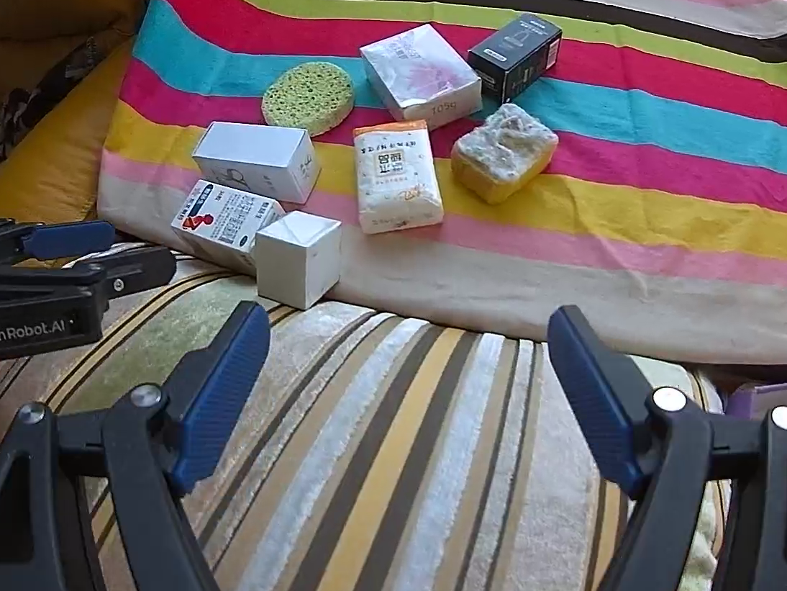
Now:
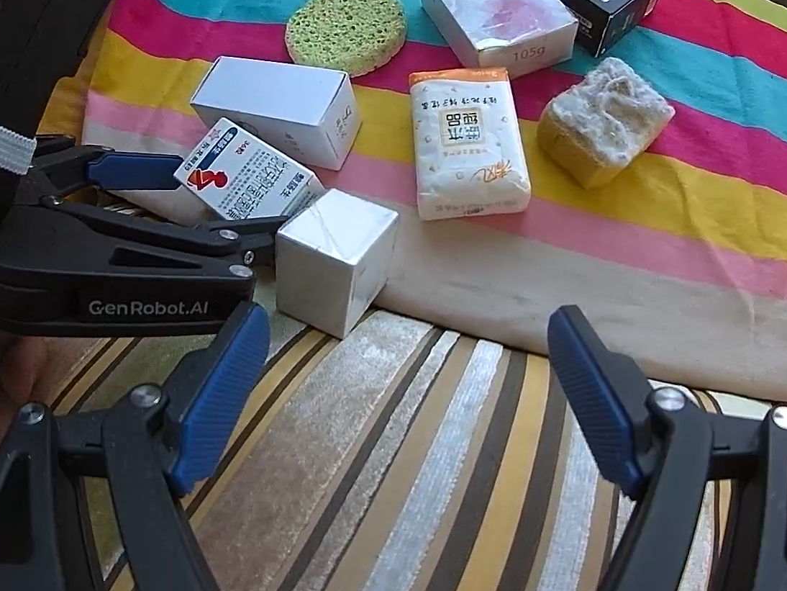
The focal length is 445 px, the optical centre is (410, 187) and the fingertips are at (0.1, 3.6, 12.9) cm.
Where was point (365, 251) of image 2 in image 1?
[316, 241]
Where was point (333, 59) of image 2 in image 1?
[298, 122]
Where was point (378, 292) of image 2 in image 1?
[331, 286]
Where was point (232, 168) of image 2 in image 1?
[216, 210]
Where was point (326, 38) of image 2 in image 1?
[292, 107]
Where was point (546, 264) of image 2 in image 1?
[459, 260]
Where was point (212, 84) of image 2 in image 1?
[206, 141]
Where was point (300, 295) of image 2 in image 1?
[273, 281]
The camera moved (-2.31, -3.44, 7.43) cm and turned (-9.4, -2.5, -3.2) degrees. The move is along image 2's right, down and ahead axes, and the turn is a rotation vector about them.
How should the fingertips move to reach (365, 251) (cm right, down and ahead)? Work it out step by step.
Match in image 1: (316, 241)
Lens distortion: small
Without the rotation = (316, 241) rotated by (9.4, 2.5, 3.2) degrees = (336, 163)
Shift in y = 163 - 251 = -88 px
Pixels from centre = 163 - 187 = -24 px
Depth = (focal length × move down - pixels from centre × move ahead) / shift = (445 × (-3.44) - (-24) × 7.43) / (-88) = (-1530.8 - (-178.32)) / (-88) = -1352.48 / (-88) = 15.4 cm
Right of the camera = (x - centre x) × depth / focal length = (365 - 410) × 15.4 / 445 = -1.6 cm
Down from the camera = (y - centre y) × depth / focal length = (251 - 187) × 15.4 / 445 = 2.2 cm
Offset = (right, down, depth) - fingertips = (-1.6, 2.2, 15.4) - (0.1, 3.6, 12.9) = (-1.7, -1.4, 2.5) cm
Would the fingertips close on that exact spot? no
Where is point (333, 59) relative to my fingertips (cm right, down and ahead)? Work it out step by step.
Match in image 1: (298, 122)
Lens distortion: too large to triangulate
Depth ≈ 25.2 cm
Right of the camera ≈ -4.5 cm
Down from the camera ≈ -7.5 cm
Offset = (right, down, depth) - fingertips = (-4.5, -7.5, 25.2) - (0.1, 3.6, 12.9) = (-4.6, -11.1, 12.3) cm
Would the fingertips close on that exact spot? no
